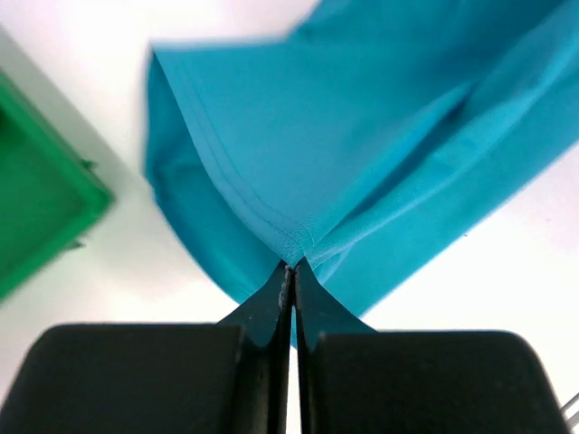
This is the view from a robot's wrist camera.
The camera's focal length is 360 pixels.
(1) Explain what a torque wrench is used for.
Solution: A torque wrench is used to tighten a bolt or nut to a chosen torque.
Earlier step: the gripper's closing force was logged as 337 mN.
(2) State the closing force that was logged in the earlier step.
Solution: The logged closing force was 337 mN.
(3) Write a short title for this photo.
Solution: Gripper at the edge of teal fabric
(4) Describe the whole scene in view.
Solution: A black two-fingered gripper reaches in from the bottom, with its tips meeting at the edge of a teal cloth. The folded cloth lies on a white surface. Part of a green plastic object with raised edges shows at the left.
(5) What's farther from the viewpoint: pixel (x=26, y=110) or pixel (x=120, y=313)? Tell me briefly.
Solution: Pixel (x=120, y=313), by depth.
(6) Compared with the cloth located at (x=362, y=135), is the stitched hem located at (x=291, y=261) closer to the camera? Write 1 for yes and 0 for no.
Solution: 1
